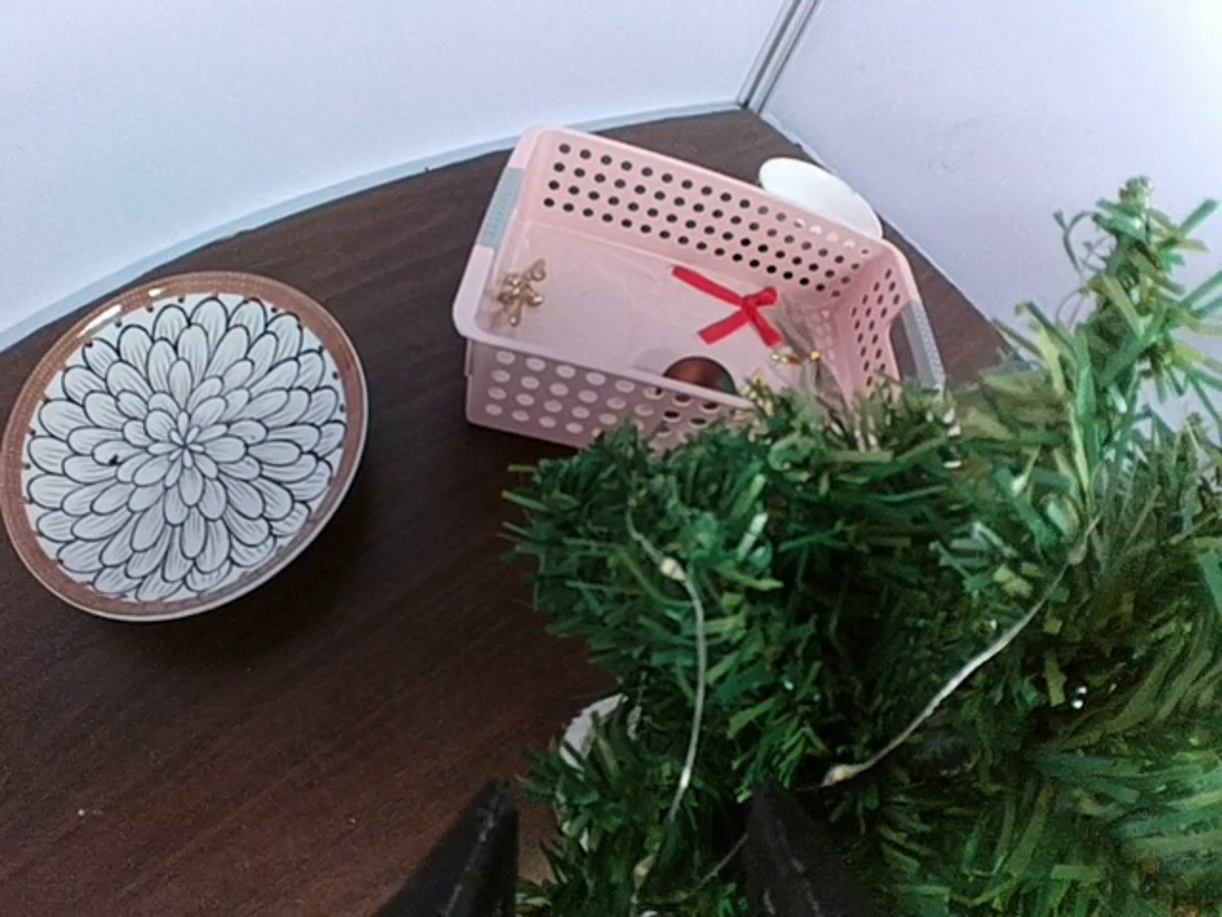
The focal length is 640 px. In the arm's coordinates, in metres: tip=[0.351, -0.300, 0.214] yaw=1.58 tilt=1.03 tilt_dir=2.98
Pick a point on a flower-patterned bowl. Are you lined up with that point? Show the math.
Flower-patterned bowl: pixel (184, 438)
Spot straight below the gripper: (624, 813)
Error right in the image ~ -0.197 m
Error up in the image ~ 0.164 m
Image right, in the arm's axes = (cos(yaw), sin(yaw)) = (cos(1.58), sin(1.58)) = (-0.009, 1.000)
Image up, in the arm's axes = (-sin(yaw), cos(yaw)) = (-1.000, -0.009)
Move = error right * image right + error up * image up = -0.197 * (-0.009, 1.000) + 0.164 * (-1.000, -0.009) = (-0.162, -0.198) m
New position = tip + move = (0.351, -0.300) + (-0.162, -0.198) = (0.189, -0.498) m
Distance to move = sqrt((-0.162)**2 + (-0.198)**2) = 0.256 m
Lined up (within 0.02 m)? 0.256 >= 0.02, so no
